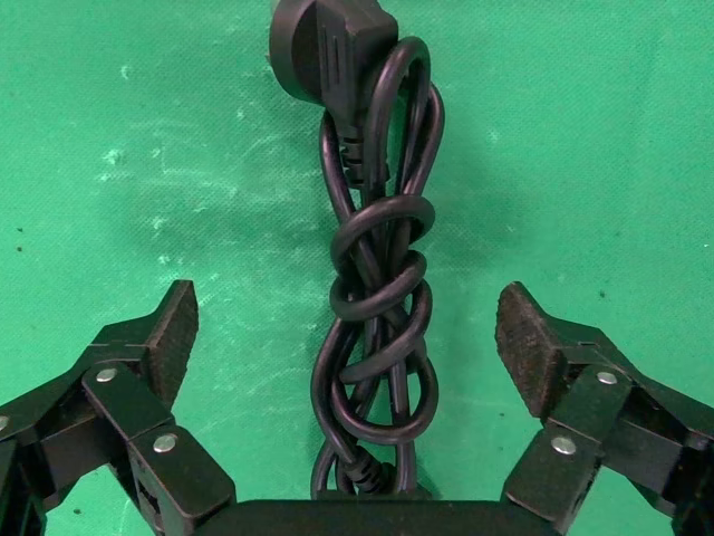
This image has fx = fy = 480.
The spot at pixel column 327, row 135 lies at roughly 15.1 centimetres from the camera.
The z-distance from the camera to the spot at pixel column 436, row 48 is 16.7 centimetres.
Measured from the camera, the farther of the spot at pixel column 520, row 420 and the spot at pixel column 39, row 456 is the spot at pixel column 520, row 420.
A string stretched from the spot at pixel column 181, row 266 to the spot at pixel column 520, row 420 would measure 15.6 centimetres.
The range from the camera to the spot at pixel column 215, row 319 is 18.9 centimetres.
From the lens, the spot at pixel column 245, row 233 is about 18.0 centimetres away.
Measured point to point, the spot at pixel column 39, row 456 and the spot at pixel column 436, row 48 are 16.2 centimetres apart.
The camera is separated from the spot at pixel column 181, row 266 by 18.3 centimetres.
